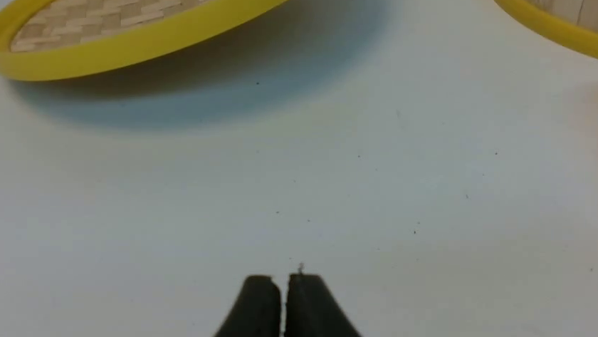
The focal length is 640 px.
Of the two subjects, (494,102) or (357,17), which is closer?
(494,102)

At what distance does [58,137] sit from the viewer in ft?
1.19

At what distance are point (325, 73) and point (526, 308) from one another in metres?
0.19

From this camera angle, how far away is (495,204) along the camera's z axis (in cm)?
31.4

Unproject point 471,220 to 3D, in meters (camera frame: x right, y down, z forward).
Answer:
(0.081, 0.024, 0.307)

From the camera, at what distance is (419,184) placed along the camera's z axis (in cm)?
32.5

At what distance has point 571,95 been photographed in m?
0.37

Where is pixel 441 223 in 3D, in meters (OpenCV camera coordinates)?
(0.067, 0.026, 0.306)

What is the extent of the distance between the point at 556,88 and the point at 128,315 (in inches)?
10.57

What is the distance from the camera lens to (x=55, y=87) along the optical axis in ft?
1.31

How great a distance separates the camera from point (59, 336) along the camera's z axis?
26.8 centimetres

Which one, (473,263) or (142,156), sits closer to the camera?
(473,263)

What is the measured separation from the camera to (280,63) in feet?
1.33

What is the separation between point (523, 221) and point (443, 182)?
0.04 m

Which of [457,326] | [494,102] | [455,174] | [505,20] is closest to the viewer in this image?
[457,326]

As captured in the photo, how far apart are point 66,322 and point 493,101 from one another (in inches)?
10.00

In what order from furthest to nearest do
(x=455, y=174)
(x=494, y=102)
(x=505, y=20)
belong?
(x=505, y=20)
(x=494, y=102)
(x=455, y=174)

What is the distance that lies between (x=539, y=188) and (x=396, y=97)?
97 millimetres

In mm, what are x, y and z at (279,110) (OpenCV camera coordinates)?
(-11, -34, 372)

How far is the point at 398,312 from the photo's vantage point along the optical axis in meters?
0.27

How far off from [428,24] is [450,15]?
0.80 inches

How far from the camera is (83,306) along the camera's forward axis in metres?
0.28
